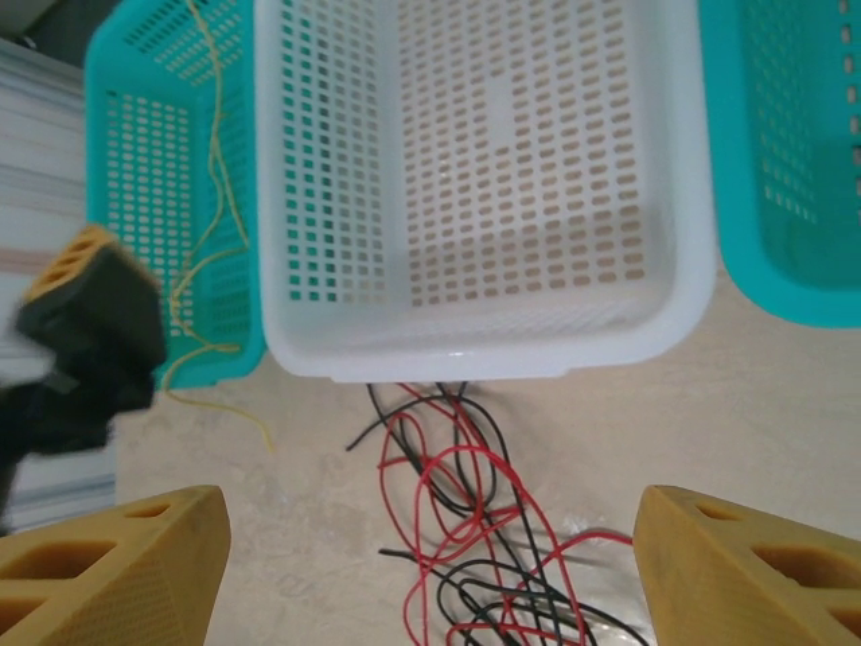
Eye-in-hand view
the white basket at (486, 171) L/R:
right
